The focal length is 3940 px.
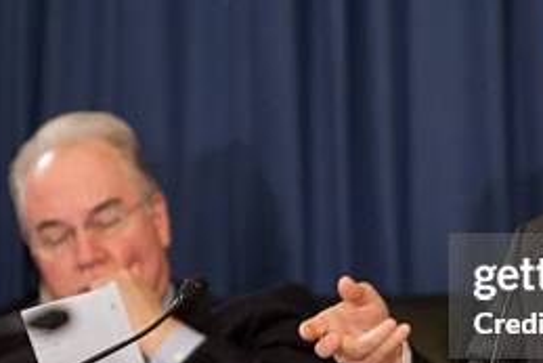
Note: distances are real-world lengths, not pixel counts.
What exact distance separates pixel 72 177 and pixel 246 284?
0.68 m

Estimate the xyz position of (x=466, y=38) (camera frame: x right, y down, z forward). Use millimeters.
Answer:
(428, -313, 8648)

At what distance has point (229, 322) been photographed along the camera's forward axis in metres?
7.98

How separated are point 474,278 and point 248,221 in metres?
1.89

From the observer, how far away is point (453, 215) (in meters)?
8.68

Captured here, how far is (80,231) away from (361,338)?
262 cm

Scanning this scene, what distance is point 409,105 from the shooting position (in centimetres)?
877

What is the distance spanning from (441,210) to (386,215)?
139mm

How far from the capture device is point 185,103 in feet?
29.6

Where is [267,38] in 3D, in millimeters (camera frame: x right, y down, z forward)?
(-9, -321, 8873)

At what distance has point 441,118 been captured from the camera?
8.67m

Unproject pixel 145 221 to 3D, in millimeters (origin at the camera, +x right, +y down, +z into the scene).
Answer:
(-267, 85, 8389)

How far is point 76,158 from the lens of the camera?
839 centimetres

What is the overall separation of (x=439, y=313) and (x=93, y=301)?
204cm

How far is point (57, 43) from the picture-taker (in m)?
9.07

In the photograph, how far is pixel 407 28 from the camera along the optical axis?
345 inches

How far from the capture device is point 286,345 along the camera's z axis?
7845mm

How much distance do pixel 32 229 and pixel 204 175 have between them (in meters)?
0.61
